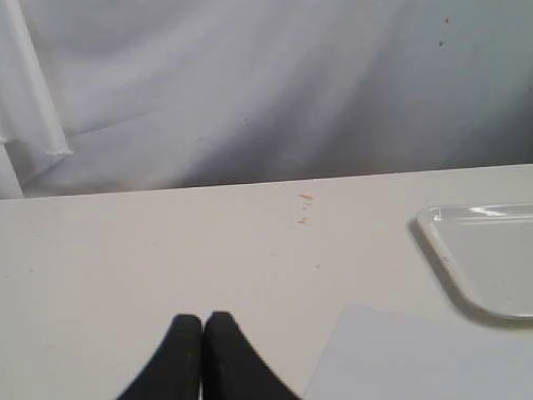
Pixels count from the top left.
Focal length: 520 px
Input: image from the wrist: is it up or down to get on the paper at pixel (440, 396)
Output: down
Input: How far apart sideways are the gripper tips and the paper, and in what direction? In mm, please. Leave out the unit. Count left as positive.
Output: -161
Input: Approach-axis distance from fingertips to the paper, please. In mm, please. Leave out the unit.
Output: 194
